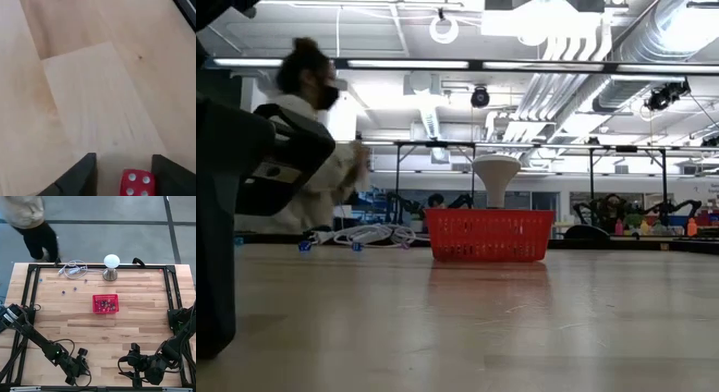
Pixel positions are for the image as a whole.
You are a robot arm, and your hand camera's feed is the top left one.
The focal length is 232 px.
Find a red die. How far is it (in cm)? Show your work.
Location: (136, 189)
Edges: (119, 186), (154, 189)
Apparent span = sqrt((154 - 119)^2 + (189 - 186)^2) = 35 px
Physical span: about 1.5 cm
Depth = focal length * physical span / apparent span = 232 * 1.5 / 35 = 9.9 cm
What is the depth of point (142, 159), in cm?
11.7
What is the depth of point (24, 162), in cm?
11.6
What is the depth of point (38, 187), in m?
0.111
